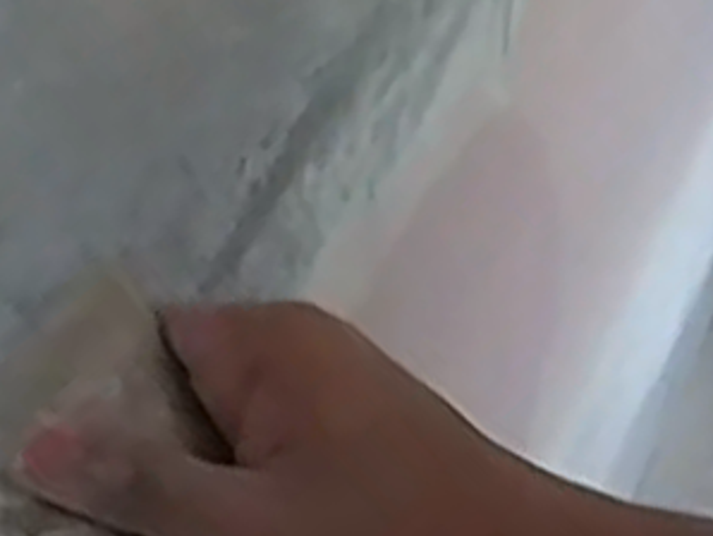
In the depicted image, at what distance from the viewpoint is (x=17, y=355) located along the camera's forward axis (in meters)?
0.34

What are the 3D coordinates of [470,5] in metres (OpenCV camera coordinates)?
(0.040, -0.093, 0.512)

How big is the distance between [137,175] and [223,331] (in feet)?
0.14

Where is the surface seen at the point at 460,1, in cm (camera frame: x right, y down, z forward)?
(3.5, -9.2, 50.0)

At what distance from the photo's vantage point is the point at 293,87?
41.3cm

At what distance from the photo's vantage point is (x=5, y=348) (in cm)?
33.4

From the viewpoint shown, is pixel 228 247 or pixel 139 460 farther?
pixel 228 247

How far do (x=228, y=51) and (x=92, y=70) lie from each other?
0.06 meters

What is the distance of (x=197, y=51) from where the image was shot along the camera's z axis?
0.36 meters

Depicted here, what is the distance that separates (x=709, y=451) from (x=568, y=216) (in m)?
0.86

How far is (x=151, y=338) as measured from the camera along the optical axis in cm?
35.4

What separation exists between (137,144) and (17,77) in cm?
5.4

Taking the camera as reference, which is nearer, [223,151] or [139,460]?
[139,460]

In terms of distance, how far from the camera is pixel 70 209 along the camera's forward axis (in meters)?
0.34

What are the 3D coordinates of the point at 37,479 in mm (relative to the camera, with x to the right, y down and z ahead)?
(-67, 45, 330)

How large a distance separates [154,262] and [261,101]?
0.179ft

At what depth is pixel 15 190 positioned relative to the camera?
31.5 centimetres

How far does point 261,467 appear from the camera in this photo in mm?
340

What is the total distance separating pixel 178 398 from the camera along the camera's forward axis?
35.5cm

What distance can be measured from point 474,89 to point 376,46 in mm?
104
